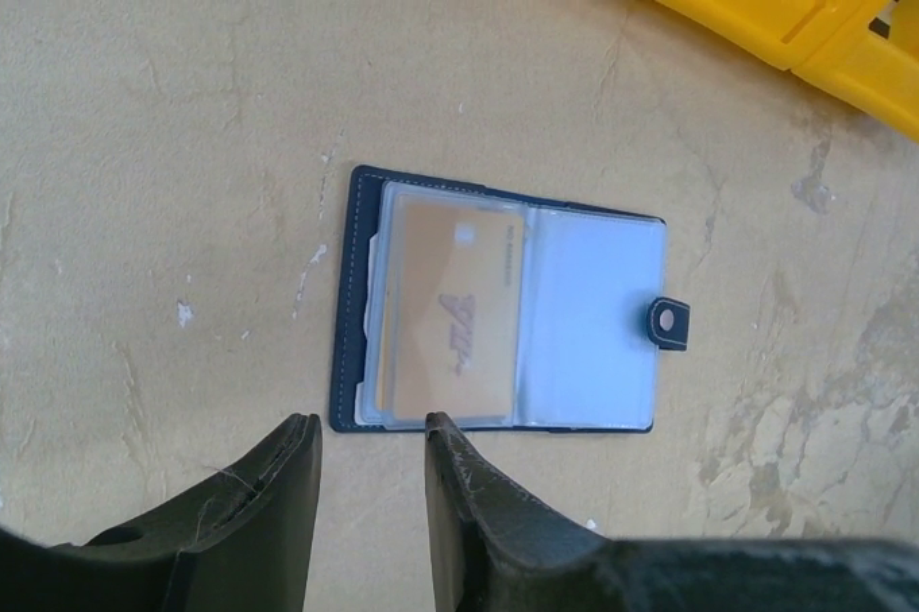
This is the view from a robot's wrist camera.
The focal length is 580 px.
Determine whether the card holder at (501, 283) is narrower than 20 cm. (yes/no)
yes

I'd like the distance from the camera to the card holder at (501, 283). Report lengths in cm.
Around 24.3 cm.

